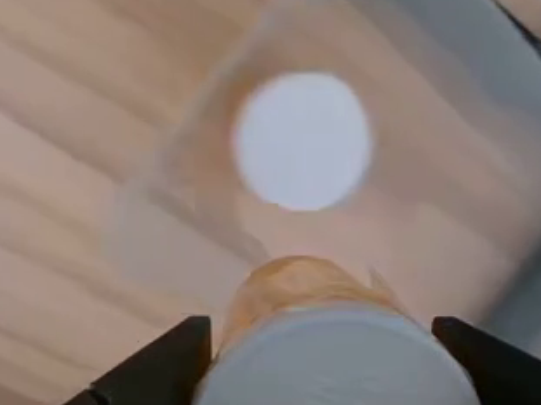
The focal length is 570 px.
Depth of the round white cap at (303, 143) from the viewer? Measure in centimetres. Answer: 18
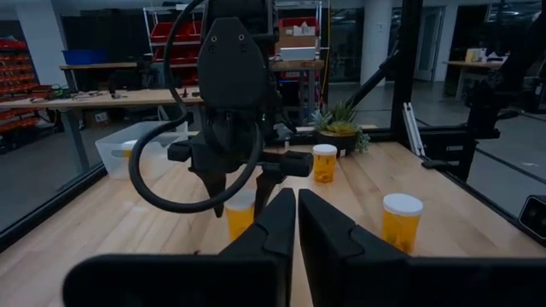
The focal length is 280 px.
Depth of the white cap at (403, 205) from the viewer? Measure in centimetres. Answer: 34
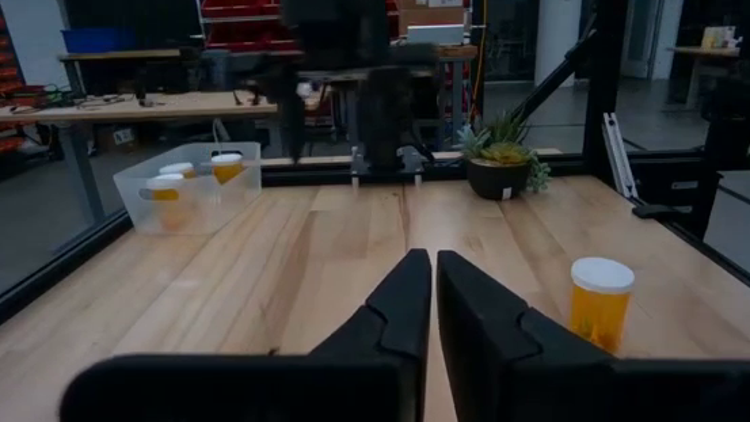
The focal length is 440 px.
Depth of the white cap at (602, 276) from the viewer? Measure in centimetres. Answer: 34
